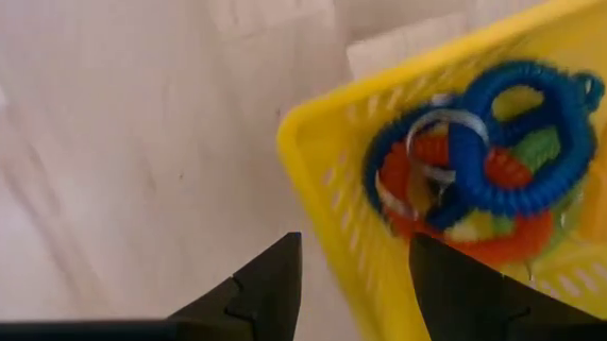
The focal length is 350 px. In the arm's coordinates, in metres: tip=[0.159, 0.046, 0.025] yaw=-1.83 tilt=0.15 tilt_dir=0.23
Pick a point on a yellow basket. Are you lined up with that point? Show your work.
Yellow basket: at (604, 36)
Spot straight below the gripper: (361, 248)
Gap right in the image ≈ 0.087 m
Gap up in the image ≈ 0.070 m
Image right, in the arm's axes = (cos(yaw), sin(yaw)) = (cos(-1.83), sin(-1.83)) = (-0.256, -0.967)
Image up, in the arm's axes = (-sin(yaw), cos(yaw)) = (0.967, -0.256)
Move = gap right × image right + gap up × image up = 0.087 × (-0.256, -0.967) + 0.070 × (0.967, -0.256) = (0.045, -0.102) m
Target = tip + move = (0.159, 0.046) + (0.045, -0.102) = (0.204, -0.056) m
Distance to move = √(0.045² + (-0.102)²) = 0.111 m
Lined up (within 0.02 m)? 0.111 ≥ 0.02, so no
